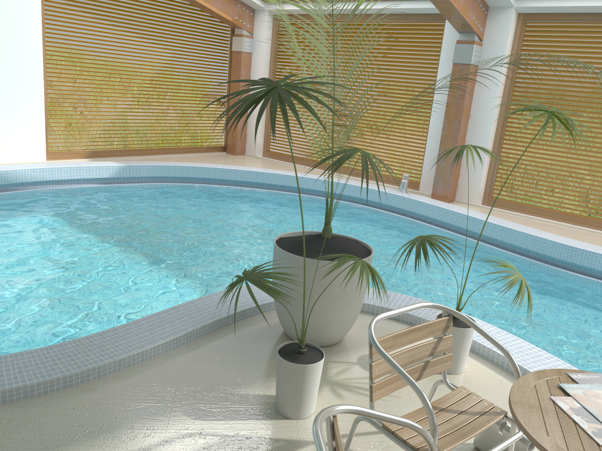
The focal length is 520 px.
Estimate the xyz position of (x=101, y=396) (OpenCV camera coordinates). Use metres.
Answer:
(-1.03, 0.89, 2.70)

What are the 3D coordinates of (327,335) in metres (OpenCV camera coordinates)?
(0.17, 0.70, 3.33)

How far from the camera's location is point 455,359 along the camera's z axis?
3.22 m

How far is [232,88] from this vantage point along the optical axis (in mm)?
11250

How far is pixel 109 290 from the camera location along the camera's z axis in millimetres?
4585

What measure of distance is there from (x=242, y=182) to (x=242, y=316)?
6030mm

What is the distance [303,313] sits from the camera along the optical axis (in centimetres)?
261

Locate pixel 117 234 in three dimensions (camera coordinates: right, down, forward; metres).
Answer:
(-2.17, 0.10, 6.16)

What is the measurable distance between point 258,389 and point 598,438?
1772 mm

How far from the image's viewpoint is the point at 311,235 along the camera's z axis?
12.2 feet

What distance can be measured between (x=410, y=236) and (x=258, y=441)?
5194mm

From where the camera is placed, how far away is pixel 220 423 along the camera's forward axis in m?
2.58

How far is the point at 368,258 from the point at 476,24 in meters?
5.94

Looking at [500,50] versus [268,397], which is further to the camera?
[500,50]

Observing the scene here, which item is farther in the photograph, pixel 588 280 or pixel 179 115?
pixel 179 115

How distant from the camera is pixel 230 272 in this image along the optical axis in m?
5.31

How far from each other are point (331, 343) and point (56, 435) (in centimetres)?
170

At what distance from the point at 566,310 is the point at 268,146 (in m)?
7.69

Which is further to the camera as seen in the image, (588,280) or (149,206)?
(149,206)

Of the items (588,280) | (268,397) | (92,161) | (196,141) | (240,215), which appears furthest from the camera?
(196,141)

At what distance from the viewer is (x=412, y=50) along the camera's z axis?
936 centimetres

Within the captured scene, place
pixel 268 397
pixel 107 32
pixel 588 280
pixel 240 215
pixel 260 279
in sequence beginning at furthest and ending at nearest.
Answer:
pixel 107 32 > pixel 240 215 > pixel 588 280 > pixel 268 397 > pixel 260 279

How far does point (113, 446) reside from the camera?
7.72 ft
